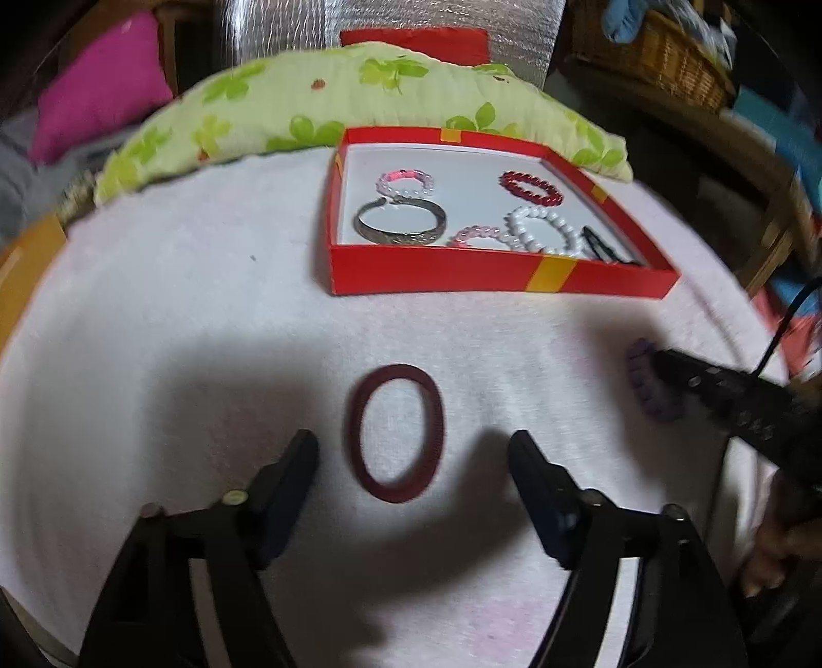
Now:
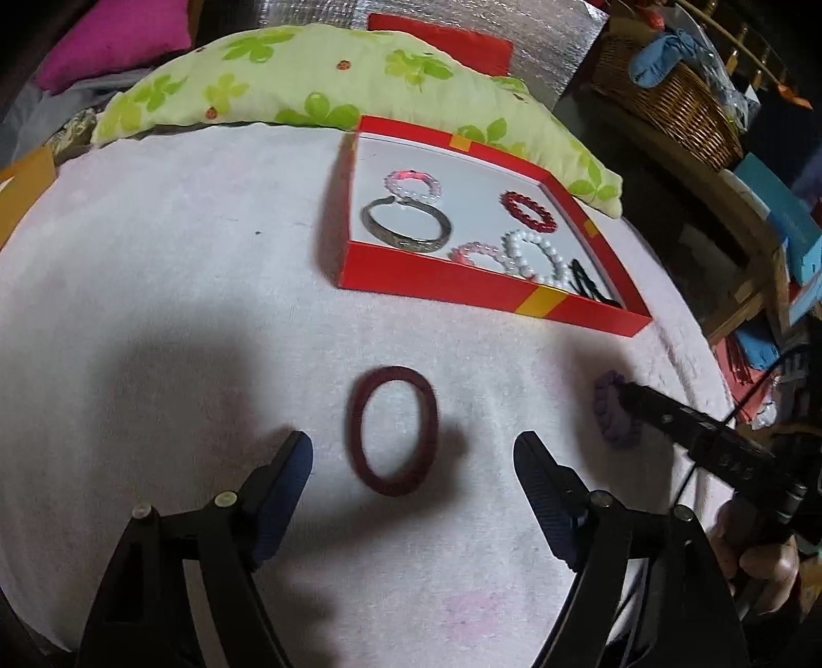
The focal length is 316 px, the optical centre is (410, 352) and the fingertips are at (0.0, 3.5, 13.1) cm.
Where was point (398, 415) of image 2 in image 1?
[401, 416]
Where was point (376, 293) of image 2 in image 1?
[373, 294]
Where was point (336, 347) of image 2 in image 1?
[333, 354]
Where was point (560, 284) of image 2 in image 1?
[572, 253]
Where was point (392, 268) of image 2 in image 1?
[386, 266]
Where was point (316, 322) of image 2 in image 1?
[312, 333]
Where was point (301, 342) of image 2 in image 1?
[299, 355]
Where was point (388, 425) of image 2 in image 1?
[390, 427]
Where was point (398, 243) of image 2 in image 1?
[391, 241]
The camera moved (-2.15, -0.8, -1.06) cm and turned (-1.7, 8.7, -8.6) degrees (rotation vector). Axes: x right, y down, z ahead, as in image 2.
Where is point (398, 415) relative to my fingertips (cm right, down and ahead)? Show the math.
In image 1: (401, 416)
Lens distortion: small
Without the rotation = (401, 416) rotated by (1.7, -8.7, 8.6) degrees = (344, 402)
Parallax in x = 344 - 398 = -54 px
Pixels from centre = 344 - 410 = -66 px
Depth = (focal length * move right - pixels from centre * move ahead) / parallax = (316 * (-2.15) - (-66) * (-1.06)) / (-54) = (-679.4 - 69.96) / (-54) = -749.36 / (-54) = 13.9 cm
Right of the camera = (x - centre x) * depth / focal length = (398 - 410) * 13.9 / 316 = -0.5 cm
Down from the camera = (y - centre y) * depth / focal length = (415 - 352) * 13.9 / 316 = 2.8 cm
Offset = (right, down, depth) - fingertips = (-0.5, 2.8, 13.9) - (0.0, 3.5, 13.1) = (-0.5, -0.7, 0.8) cm
Between the fingers? maybe
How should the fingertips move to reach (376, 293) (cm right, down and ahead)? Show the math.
In image 1: (373, 294)
Lens distortion: small
Without the rotation = (373, 294) rotated by (1.7, -8.7, 8.6) degrees = (333, 274)
Parallax in x = 333 - 376 = -43 px
Pixels from centre = 333 - 410 = -77 px
Depth = (focal length * move right - pixels from centre * move ahead) / parallax = (316 * (-2.15) - (-77) * (-1.06)) / (-43) = (-679.4 - 81.62) / (-43) = -761.02 / (-43) = 17.7 cm
Right of the camera = (x - centre x) * depth / focal length = (376 - 410) * 17.7 / 316 = -1.9 cm
Down from the camera = (y - centre y) * depth / focal length = (293 - 352) * 17.7 / 316 = -3.3 cm
Offset = (right, down, depth) - fingertips = (-1.9, -3.3, 17.7) - (0.0, 3.5, 13.1) = (-1.9, -6.8, 4.6) cm
Between the fingers? no
